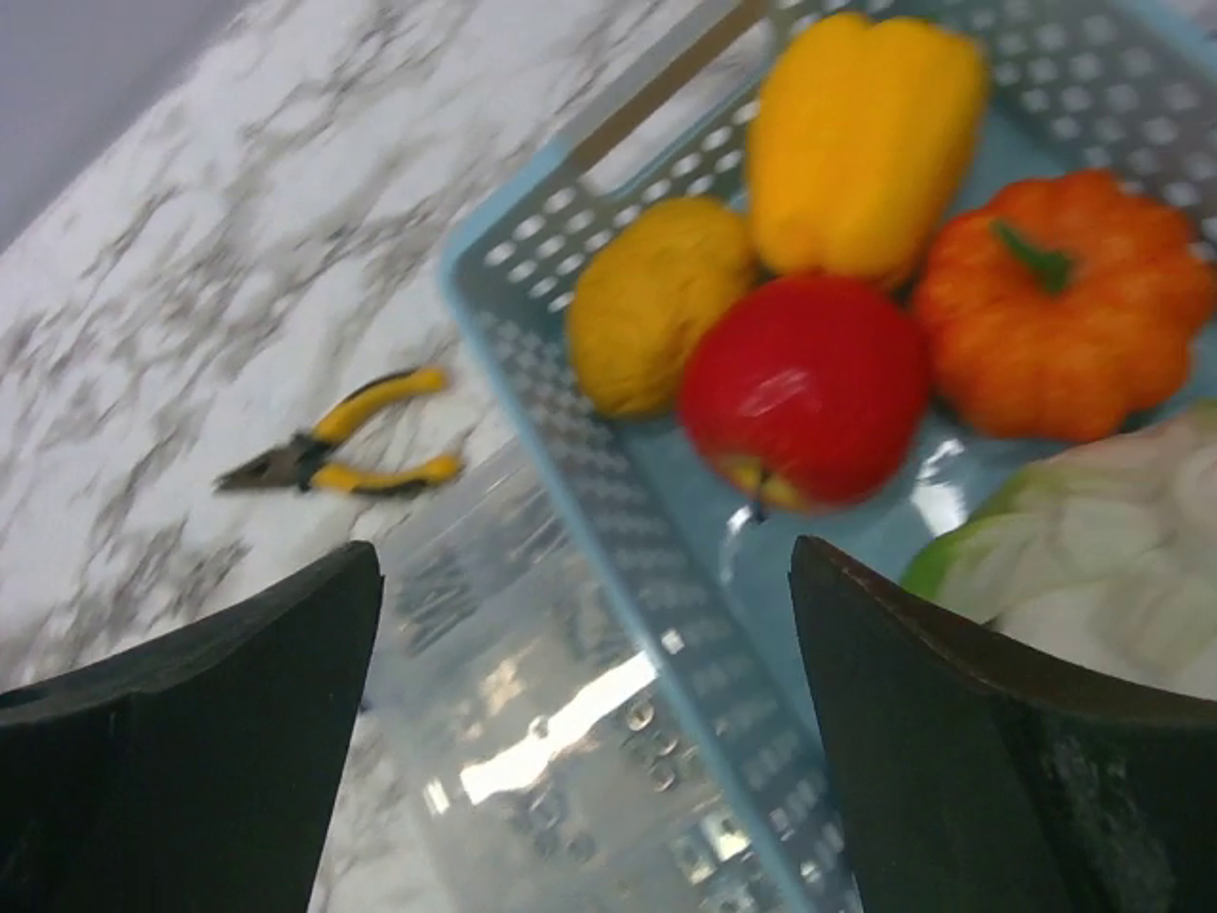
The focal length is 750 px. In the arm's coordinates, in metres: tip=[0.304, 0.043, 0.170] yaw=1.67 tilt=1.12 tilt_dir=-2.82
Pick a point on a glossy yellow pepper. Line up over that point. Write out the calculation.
Glossy yellow pepper: pixel (866, 134)
Going straight down, the gripper lands at: (767, 583)
Offset right in the picture ≈ 0.054 m
Offset up in the picture ≈ 0.132 m
Picture right, in the arm's axes = (cos(yaw), sin(yaw)) = (cos(1.67), sin(1.67)) = (-0.099, 0.995)
Picture up, in the arm's axes = (-sin(yaw), cos(yaw)) = (-0.995, -0.099)
Move = offset right * picture right + offset up * picture up = 0.054 * (-0.099, 0.995) + 0.132 * (-0.995, -0.099) = (-0.137, 0.041) m
Goal = tip + move = (0.304, 0.043) + (-0.137, 0.041) = (0.167, 0.084) m
Length of the move = sqrt((-0.137)^2 + 0.041^2) = 0.143 m
Lined up to begin with (within 0.02 m)? 0.143 >= 0.02, so no
